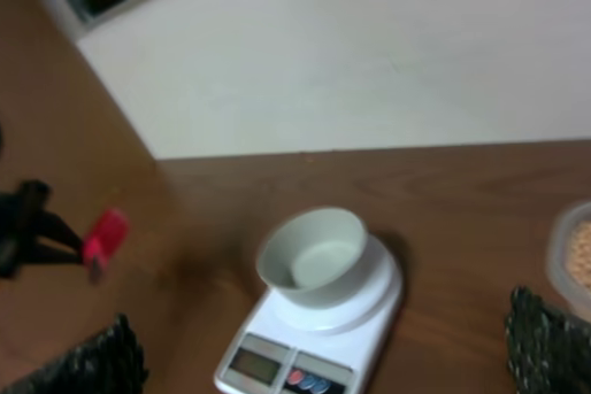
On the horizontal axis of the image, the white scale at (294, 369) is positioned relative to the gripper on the left.
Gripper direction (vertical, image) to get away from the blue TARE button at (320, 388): up.
